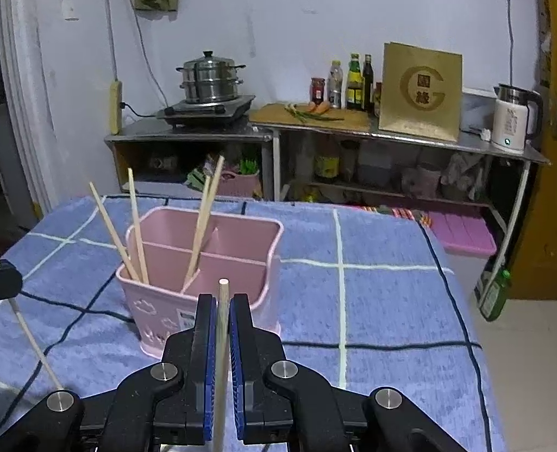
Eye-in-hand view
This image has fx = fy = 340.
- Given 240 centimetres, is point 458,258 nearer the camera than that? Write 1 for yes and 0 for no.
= 1
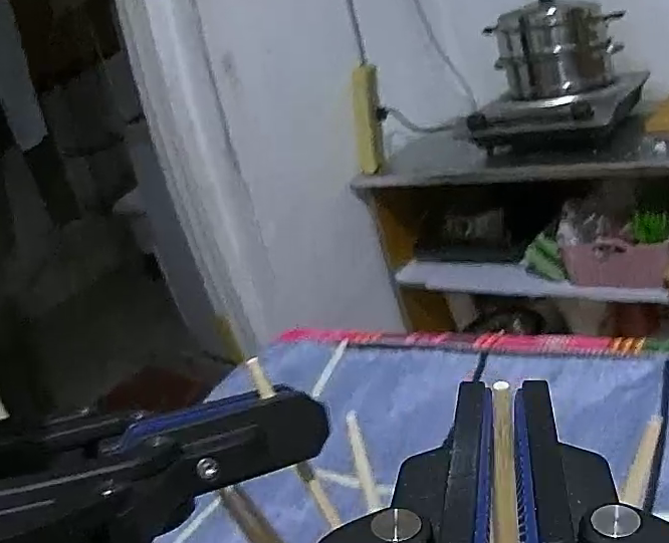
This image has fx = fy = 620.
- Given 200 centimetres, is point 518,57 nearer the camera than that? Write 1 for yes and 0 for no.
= 1
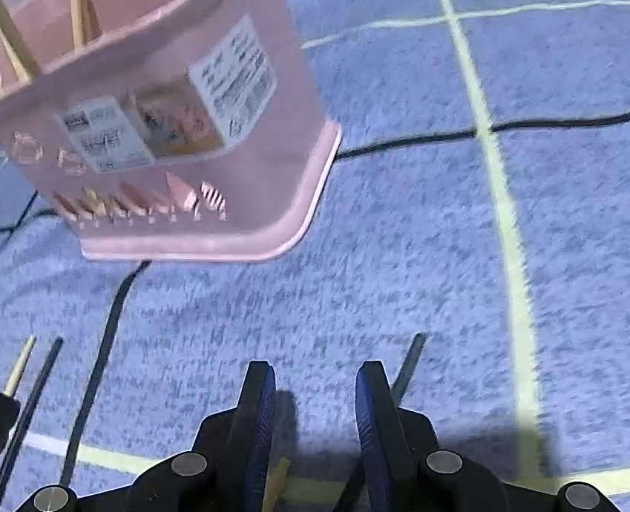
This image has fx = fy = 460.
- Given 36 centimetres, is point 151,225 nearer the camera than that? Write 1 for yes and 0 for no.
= 1
